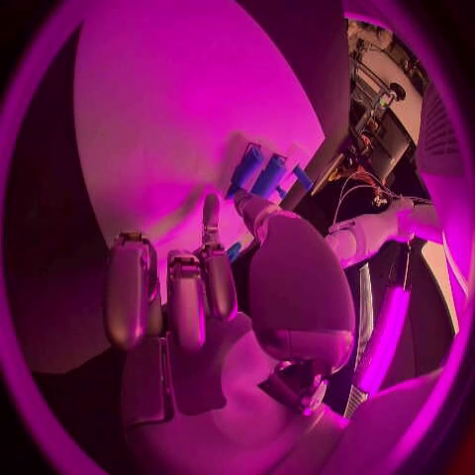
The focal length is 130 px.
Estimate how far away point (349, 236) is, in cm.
29.6
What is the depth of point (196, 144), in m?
0.084
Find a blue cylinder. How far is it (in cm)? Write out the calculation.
Position in the image: (274, 172)
Endpoints: (261, 171), (278, 182)
Apparent size = sqrt((278 - 261)^2 + (182 - 171)^2) = 20 px
Physical size: about 2.2 cm
Distance = focal length * physical size / apparent size = 130 * 2.2 / 20 = 14.3 cm
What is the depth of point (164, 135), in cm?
6.4
